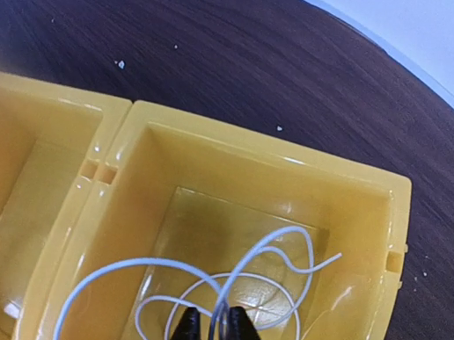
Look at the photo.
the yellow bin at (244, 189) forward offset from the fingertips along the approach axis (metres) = 0.066
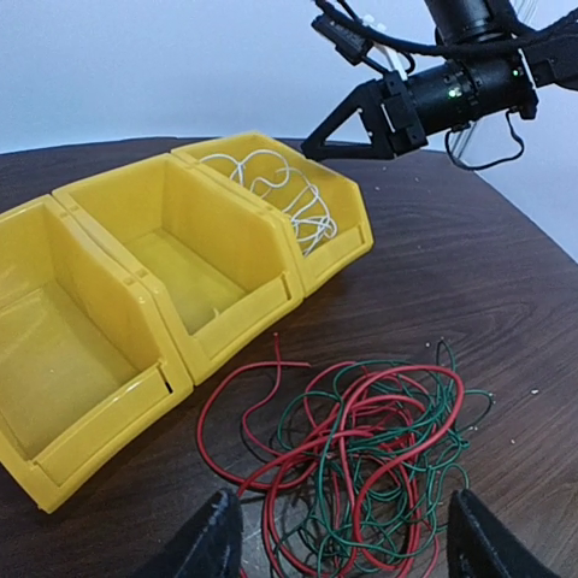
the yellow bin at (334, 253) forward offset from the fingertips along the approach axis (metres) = 0.283
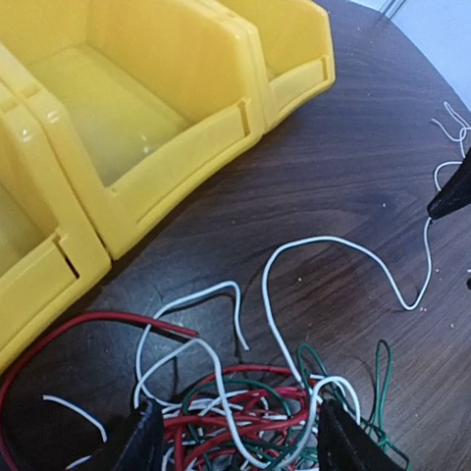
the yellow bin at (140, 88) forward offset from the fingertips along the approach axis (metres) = 0.175
